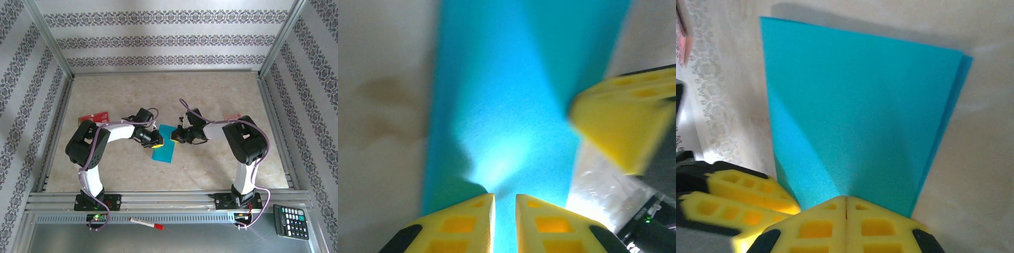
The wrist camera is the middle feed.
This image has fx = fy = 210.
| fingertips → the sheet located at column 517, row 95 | 49 mm. |
